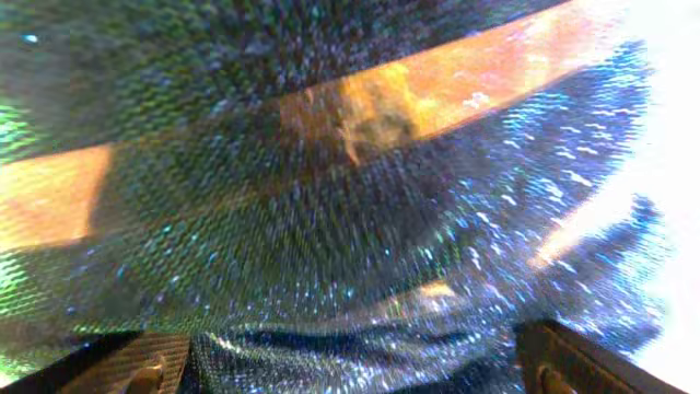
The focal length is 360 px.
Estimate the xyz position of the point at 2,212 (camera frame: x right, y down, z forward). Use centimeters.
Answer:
(-7.8, 0.3, 7.9)

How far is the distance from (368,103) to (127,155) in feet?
0.191

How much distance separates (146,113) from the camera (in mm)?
80

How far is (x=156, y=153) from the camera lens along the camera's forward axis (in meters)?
0.083

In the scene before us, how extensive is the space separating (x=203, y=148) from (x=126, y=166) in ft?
0.059

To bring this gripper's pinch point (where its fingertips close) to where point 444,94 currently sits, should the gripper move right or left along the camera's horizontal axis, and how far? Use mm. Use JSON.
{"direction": "right", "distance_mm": 25}

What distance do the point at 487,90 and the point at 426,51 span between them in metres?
0.020

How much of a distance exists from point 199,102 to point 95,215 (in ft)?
0.119

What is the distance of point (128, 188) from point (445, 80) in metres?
0.083

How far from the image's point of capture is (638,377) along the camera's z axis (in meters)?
0.060

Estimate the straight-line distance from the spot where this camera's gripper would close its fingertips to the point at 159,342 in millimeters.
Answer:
46

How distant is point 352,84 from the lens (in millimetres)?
88

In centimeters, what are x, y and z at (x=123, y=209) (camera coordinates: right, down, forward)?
(-5.5, 0.3, 8.4)

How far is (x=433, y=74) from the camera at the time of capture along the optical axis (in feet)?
0.300

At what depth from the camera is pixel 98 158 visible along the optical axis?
0.080m

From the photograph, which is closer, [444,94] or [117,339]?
[117,339]

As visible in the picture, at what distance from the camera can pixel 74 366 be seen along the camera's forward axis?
61 mm

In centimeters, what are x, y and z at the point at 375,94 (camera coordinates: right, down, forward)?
(0.6, -2.6, 9.0)

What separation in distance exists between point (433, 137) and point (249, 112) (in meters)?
0.048

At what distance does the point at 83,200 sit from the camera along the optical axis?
0.082m

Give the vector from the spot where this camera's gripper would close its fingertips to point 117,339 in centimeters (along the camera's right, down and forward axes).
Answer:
(-4.6, -0.5, -2.4)

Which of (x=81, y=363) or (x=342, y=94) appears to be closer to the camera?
(x=81, y=363)

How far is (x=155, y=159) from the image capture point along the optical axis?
83 mm
